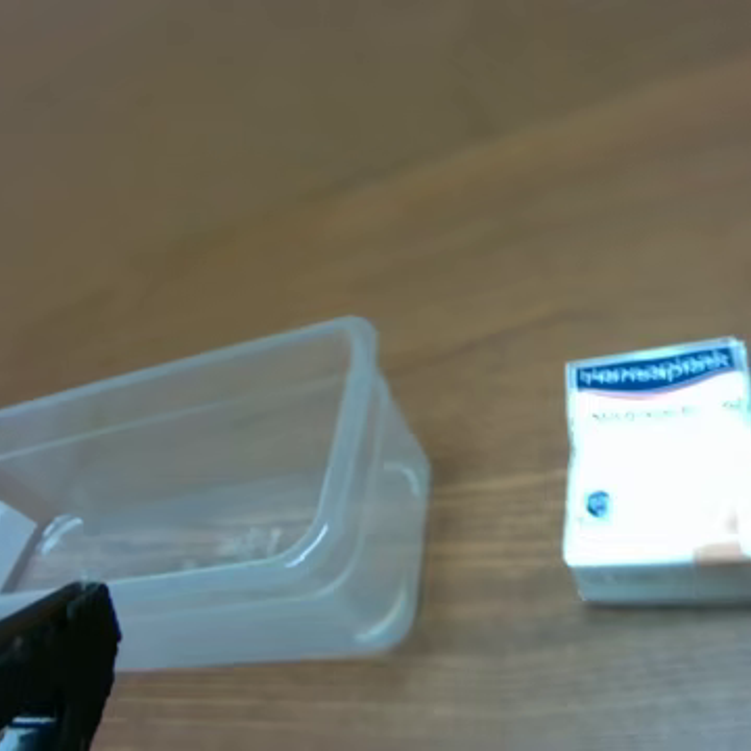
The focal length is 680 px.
Input: How far does the hand have to reach forward to get level with the white Hansaplast box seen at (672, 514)? No need to be exact. Reply in plain English.
Output: Measured along the approach axis, the fingertips are short of the white Hansaplast box by 6 inches.
Input: Would you say the white Hansaplast box is left or right of the gripper? Reply in plain English.
Output: To center on the white Hansaplast box, the arm must translate right.
